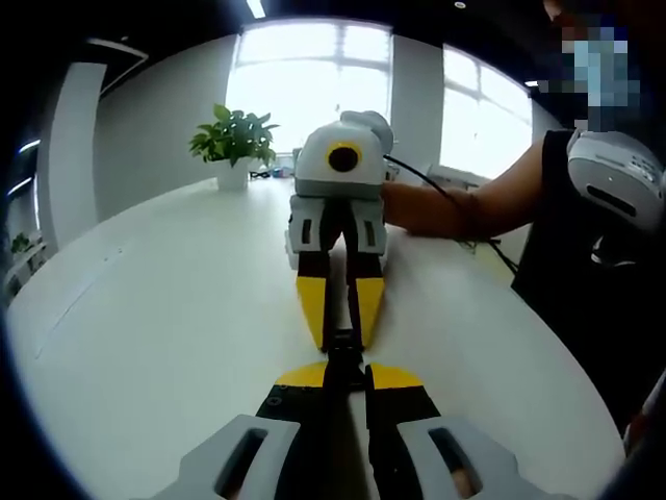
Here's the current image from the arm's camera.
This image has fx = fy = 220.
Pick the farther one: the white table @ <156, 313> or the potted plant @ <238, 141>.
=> potted plant
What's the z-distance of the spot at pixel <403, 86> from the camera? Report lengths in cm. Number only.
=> 174.8
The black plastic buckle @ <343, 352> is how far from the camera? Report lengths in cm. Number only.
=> 13.7
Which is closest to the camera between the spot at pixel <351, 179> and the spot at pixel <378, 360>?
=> spot at pixel <378, 360>
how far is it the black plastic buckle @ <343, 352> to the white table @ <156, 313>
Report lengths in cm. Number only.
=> 18.0
